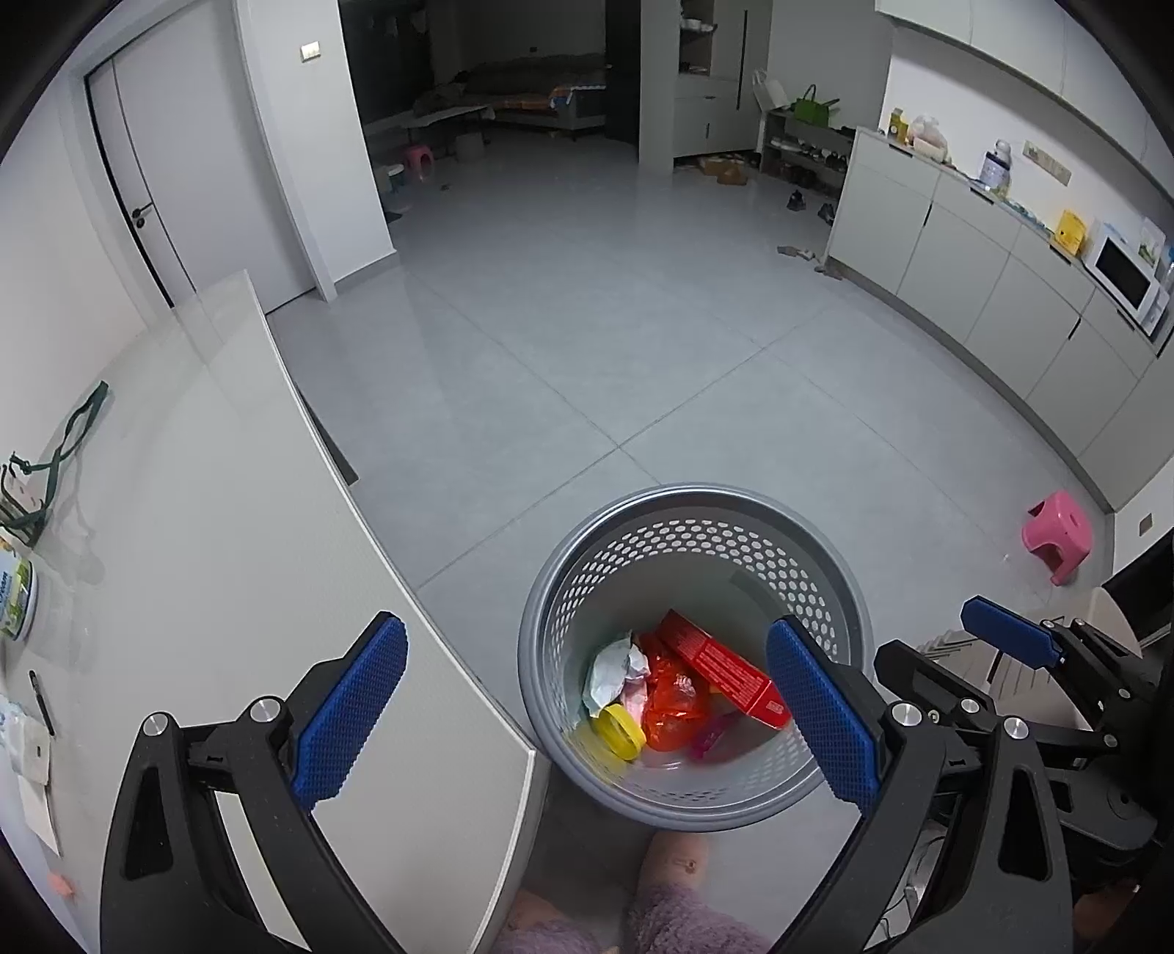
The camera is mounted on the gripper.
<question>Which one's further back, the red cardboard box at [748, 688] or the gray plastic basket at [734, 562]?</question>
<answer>The gray plastic basket</answer>
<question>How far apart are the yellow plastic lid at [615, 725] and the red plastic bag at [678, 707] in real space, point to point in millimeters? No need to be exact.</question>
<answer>About 71 mm</answer>
